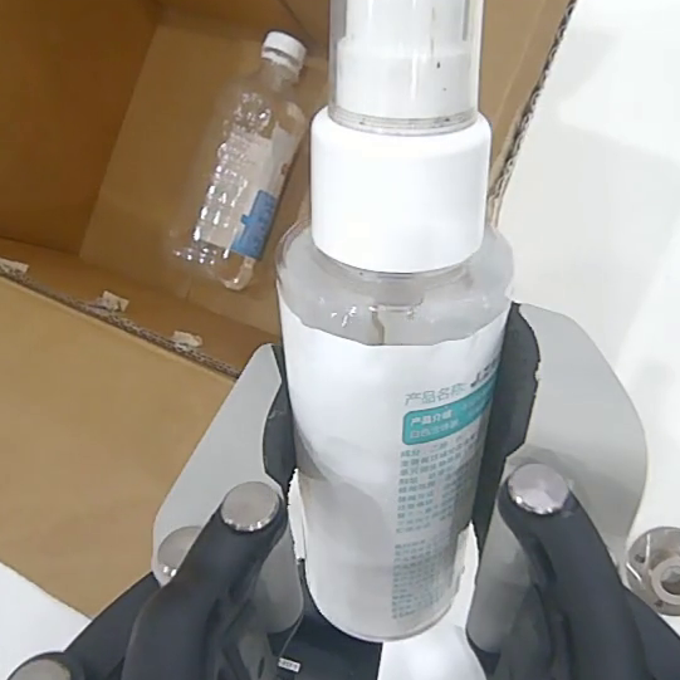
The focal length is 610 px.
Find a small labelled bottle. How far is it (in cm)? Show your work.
Pixel: (257, 122)
Edge pixels: (204, 277), (288, 34)
Size in pixels = √((288 - 204)² + (277 - 34)²) = 257 px
Actual size ≈ 18.2 cm
Depth = focal length × actual size / size in pixels = 610 × 18.2 / 257 = 43.2 cm
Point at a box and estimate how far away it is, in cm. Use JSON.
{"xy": [5, 53], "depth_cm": 38.2}
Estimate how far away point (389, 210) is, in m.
0.084
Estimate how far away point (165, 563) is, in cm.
8.4
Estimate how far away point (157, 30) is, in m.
0.485
